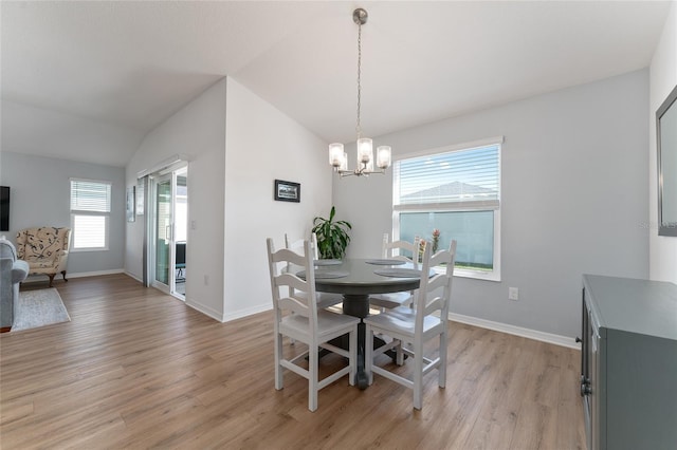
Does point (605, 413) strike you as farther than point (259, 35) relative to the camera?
No

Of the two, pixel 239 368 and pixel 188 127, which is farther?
pixel 188 127

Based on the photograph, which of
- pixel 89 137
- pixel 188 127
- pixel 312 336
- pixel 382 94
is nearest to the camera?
pixel 312 336

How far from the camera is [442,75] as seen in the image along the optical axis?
2.74 metres

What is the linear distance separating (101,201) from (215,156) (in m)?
4.59

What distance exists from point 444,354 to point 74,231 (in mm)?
7291

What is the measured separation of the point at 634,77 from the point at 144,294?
640 centimetres

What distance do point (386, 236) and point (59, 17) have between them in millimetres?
3532

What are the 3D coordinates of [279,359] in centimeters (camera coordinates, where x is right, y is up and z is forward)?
(-40, -91, 188)

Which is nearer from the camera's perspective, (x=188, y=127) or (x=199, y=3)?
(x=199, y=3)

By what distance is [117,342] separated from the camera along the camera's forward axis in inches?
103

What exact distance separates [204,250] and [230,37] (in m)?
2.39

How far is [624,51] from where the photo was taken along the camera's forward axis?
7.13ft

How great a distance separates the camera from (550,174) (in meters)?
2.70

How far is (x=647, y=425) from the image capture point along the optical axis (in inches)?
36.3

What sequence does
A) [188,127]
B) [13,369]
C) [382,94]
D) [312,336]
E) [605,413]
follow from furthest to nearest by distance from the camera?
1. [188,127]
2. [382,94]
3. [13,369]
4. [312,336]
5. [605,413]

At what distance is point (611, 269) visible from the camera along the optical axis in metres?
2.41

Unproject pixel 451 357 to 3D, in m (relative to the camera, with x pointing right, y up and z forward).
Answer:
(0.96, -1.13, 2.36)

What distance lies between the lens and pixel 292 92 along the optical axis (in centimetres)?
343

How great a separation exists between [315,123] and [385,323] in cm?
316

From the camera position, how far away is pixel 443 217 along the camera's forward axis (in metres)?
3.49

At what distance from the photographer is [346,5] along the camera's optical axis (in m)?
2.24

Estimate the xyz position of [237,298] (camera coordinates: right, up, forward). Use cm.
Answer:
(-122, -89, 335)
